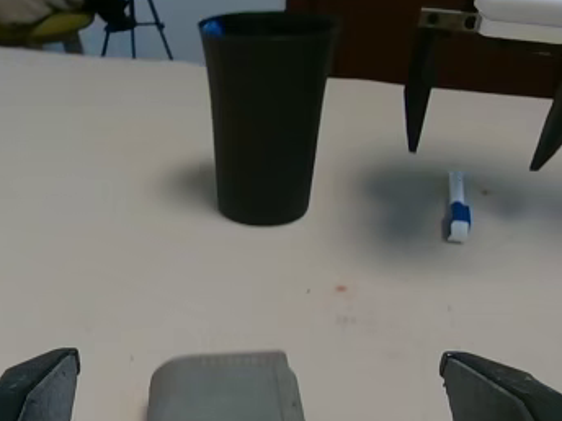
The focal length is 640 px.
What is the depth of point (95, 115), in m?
0.60
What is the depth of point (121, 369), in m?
0.29
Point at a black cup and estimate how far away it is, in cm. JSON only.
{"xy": [270, 61], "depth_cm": 33.6}
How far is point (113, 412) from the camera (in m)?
0.27
